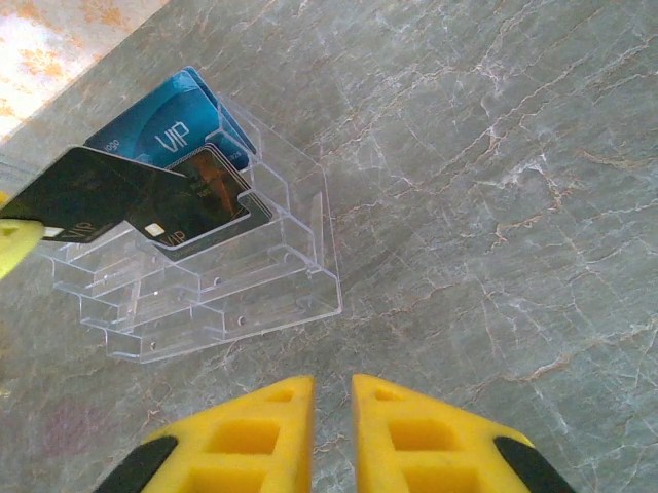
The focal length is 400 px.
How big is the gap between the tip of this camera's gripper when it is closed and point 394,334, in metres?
0.14

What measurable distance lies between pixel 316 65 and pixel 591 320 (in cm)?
25.5

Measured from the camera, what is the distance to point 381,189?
25.2 centimetres

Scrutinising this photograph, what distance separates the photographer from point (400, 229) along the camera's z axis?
0.24 m

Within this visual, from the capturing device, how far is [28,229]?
0.607 feet

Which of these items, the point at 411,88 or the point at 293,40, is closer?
the point at 411,88

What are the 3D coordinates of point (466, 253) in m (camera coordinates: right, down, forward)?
(0.071, 0.005, 0.214)

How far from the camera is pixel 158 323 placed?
33.1 cm

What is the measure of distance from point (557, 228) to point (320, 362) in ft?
0.49

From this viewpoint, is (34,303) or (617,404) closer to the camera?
(617,404)

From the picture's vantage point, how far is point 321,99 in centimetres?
30.0

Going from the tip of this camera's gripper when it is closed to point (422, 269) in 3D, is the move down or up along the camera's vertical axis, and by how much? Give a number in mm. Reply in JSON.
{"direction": "up", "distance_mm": 20}

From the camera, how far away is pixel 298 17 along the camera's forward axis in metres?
0.34

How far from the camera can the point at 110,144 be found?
224mm

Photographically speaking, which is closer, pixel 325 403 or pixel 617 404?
pixel 617 404

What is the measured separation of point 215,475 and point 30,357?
0.50 meters

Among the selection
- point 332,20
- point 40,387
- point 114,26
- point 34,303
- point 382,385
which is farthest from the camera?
point 114,26

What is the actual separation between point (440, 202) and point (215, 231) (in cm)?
13.3

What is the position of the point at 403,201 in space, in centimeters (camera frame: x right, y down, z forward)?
(4.2, -2.5, 24.2)

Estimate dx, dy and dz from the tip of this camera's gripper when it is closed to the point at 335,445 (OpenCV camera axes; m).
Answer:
(0.001, 0.079, 0.133)

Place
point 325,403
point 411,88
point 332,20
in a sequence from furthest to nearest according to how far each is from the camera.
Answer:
1. point 332,20
2. point 411,88
3. point 325,403

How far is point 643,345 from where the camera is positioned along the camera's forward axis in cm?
16.6

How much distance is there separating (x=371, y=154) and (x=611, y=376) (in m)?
0.17

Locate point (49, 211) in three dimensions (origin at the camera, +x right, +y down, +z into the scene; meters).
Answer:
(-0.133, -0.015, 0.187)

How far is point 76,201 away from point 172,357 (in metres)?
0.17

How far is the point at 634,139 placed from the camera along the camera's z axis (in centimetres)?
18.6

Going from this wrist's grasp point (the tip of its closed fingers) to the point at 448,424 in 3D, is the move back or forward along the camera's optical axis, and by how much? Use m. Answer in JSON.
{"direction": "back", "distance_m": 0.024}
